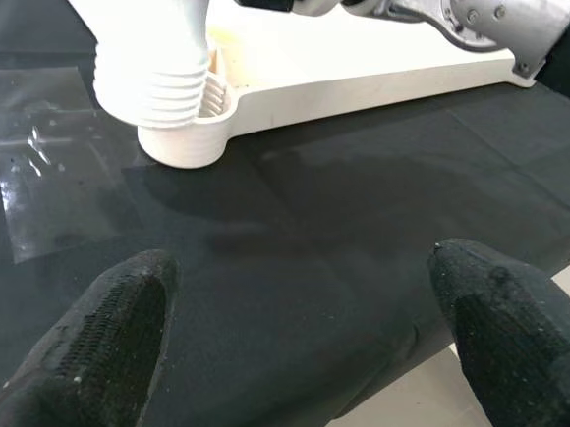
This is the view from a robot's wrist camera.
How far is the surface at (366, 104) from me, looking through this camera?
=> Estimated at 0.362 metres.
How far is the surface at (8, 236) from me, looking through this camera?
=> Estimated at 0.199 metres.
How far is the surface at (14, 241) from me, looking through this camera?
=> Estimated at 0.198 metres.
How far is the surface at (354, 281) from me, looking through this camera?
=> Estimated at 0.251 metres.
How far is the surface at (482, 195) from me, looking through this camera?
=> Estimated at 0.349 metres.
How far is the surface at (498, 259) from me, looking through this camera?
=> Estimated at 0.081 metres.
